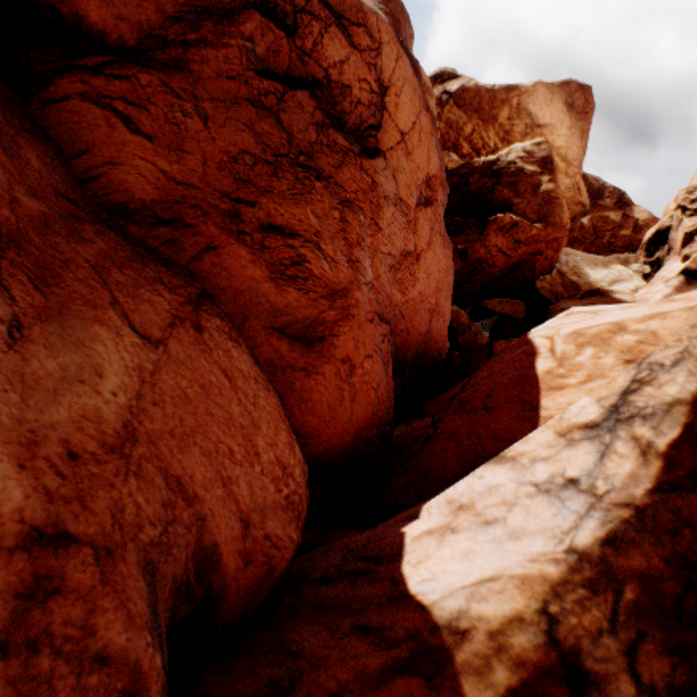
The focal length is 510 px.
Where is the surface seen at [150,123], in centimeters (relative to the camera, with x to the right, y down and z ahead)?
(-397, -462, 1032)

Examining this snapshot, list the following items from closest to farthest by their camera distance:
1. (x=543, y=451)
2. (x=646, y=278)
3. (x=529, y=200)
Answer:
1. (x=543, y=451)
2. (x=529, y=200)
3. (x=646, y=278)

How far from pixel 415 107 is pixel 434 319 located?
8.04 meters

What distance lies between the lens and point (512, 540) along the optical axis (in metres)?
7.39

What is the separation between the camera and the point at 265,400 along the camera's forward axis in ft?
29.1

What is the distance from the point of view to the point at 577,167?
158ft

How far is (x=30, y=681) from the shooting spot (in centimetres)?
415

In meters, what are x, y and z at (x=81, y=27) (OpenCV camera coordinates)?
(-5.55, -6.79, 10.63)

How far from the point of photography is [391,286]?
14.9m

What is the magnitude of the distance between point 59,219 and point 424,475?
8944 mm

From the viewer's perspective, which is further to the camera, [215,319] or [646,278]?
[646,278]

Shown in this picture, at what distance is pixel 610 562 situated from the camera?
6.48m

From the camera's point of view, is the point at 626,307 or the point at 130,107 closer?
the point at 130,107

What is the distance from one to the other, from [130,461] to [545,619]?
5091 mm

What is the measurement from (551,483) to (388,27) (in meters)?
17.0

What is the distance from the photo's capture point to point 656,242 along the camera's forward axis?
3630cm

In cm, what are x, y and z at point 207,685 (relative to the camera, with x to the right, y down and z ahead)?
(-153, 373, 650)

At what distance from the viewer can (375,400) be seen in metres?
12.1

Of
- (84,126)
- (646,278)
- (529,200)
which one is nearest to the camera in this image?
(84,126)

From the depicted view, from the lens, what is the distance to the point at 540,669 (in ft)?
19.9

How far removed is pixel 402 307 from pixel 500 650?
35.3 ft

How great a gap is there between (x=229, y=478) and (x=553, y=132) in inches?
1947

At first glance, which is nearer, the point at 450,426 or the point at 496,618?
the point at 496,618
